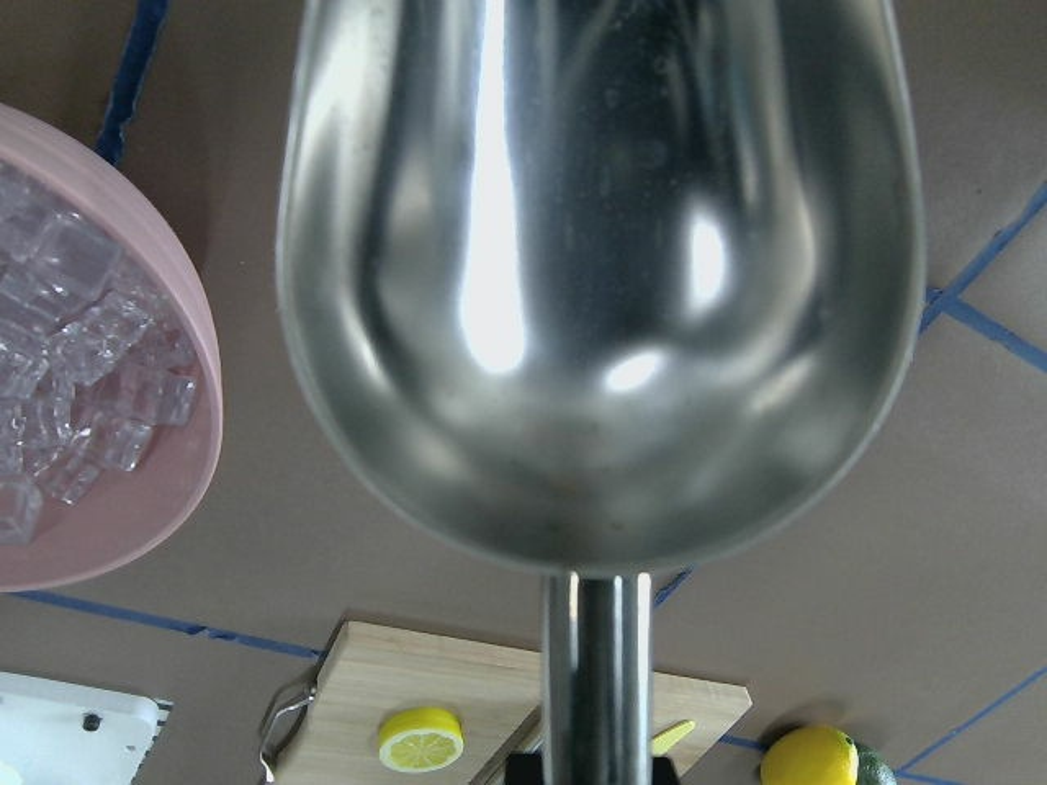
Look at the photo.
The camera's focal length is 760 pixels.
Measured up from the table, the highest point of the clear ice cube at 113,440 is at 6.1 centimeters.
